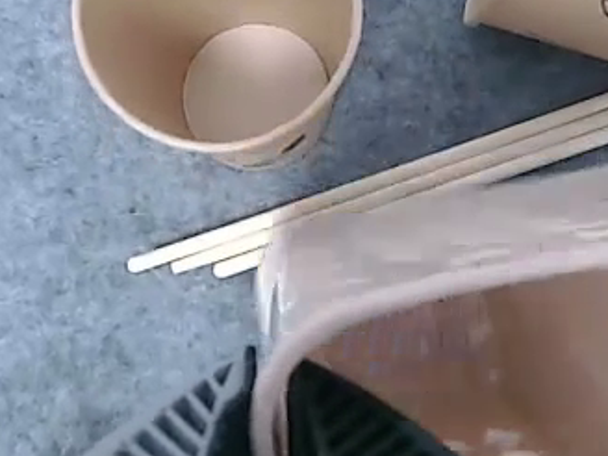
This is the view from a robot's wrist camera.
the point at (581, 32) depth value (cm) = 25.7
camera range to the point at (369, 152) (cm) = 30.5
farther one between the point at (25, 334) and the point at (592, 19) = point at (25, 334)
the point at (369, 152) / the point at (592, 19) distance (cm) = 9.0
